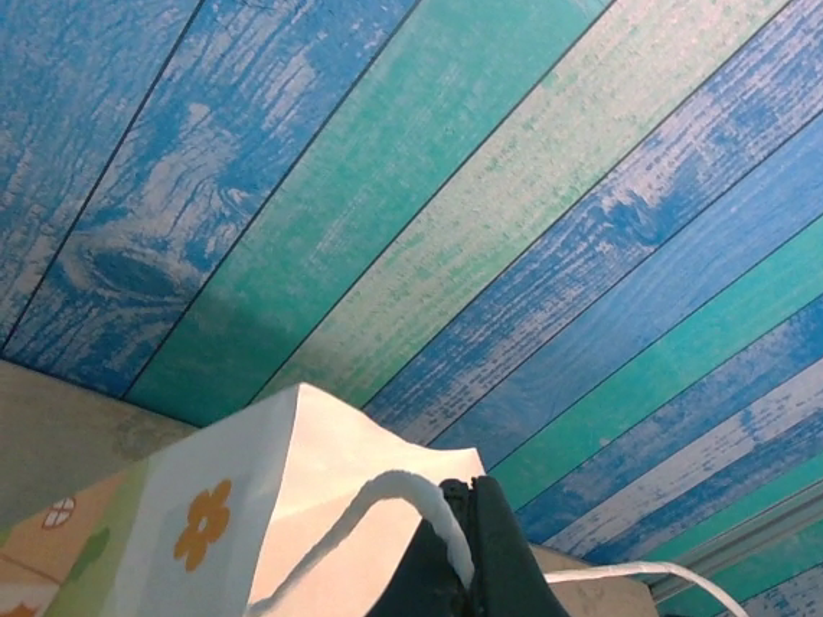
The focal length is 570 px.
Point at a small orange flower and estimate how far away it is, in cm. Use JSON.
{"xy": [209, 516], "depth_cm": 15.0}
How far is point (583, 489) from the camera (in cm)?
72.2
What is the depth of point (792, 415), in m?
0.689
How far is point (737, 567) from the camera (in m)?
0.849
